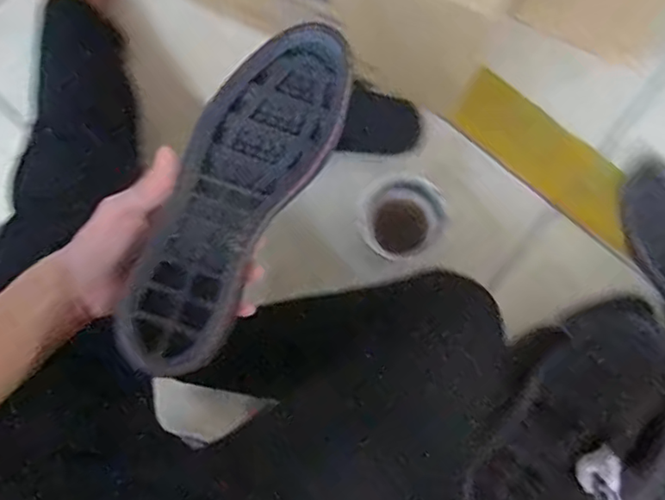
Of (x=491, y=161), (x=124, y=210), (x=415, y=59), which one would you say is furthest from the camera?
(x=491, y=161)

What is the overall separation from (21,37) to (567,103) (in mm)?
805

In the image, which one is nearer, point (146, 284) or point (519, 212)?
point (146, 284)

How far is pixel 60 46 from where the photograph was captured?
0.732m

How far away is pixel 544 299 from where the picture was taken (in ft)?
2.552

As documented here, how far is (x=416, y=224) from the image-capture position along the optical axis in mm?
745

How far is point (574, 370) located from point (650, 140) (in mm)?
404

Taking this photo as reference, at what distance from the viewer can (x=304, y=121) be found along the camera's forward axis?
459 mm

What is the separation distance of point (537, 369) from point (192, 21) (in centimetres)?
78.2

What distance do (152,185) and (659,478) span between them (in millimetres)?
492

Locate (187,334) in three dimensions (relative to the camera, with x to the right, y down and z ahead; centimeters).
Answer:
(-10.3, 5.9, 41.7)

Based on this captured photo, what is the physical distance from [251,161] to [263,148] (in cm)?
1.4

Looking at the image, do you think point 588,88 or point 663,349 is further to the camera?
point 588,88

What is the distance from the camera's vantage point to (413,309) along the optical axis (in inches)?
25.20

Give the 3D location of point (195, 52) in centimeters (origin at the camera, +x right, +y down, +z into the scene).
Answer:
(-23.7, -34.3, 102.5)

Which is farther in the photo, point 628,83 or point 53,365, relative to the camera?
point 628,83

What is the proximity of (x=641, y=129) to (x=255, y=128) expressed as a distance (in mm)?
640

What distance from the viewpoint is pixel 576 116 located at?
2.769 ft

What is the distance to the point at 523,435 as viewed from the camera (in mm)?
572

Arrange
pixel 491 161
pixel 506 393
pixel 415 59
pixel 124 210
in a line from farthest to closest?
pixel 491 161
pixel 415 59
pixel 506 393
pixel 124 210

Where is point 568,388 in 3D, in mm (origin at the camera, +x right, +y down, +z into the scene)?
(246, 144, 615)

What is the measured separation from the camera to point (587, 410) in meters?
0.590

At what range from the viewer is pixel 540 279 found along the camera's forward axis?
0.781 meters
